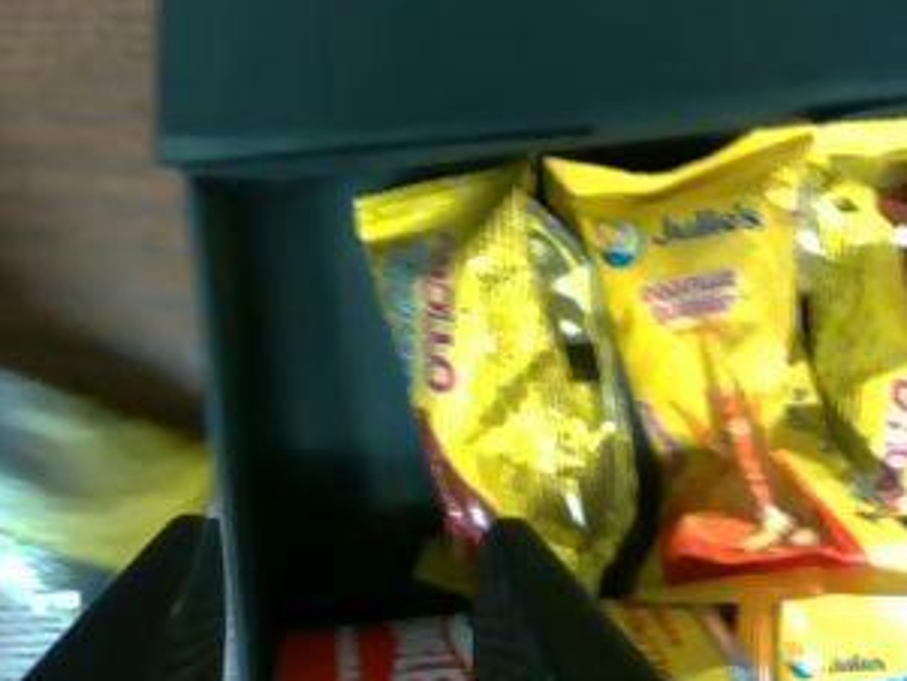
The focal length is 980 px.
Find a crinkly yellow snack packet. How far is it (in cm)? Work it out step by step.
Position in the image: (486, 278)
Opposite edges: (417, 410), (614, 352)
Apparent size = √((614 - 417)² + (410 - 352)²) = 205 px
True size ≈ 4.8 cm
Depth = focal length × true size / apparent size = 980 × 4.8 / 205 = 22.9 cm
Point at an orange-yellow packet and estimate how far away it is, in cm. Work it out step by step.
Position in the image: (766, 534)
Opposite edges: (697, 163), (789, 593)
Apparent size = √((789 - 697)² + (593 - 163)²) = 440 px
True size ≈ 10.1 cm
Depth = focal length × true size / apparent size = 980 × 10.1 / 440 = 22.5 cm
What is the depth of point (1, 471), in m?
0.244
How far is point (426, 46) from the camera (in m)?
0.177
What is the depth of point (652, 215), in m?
0.228
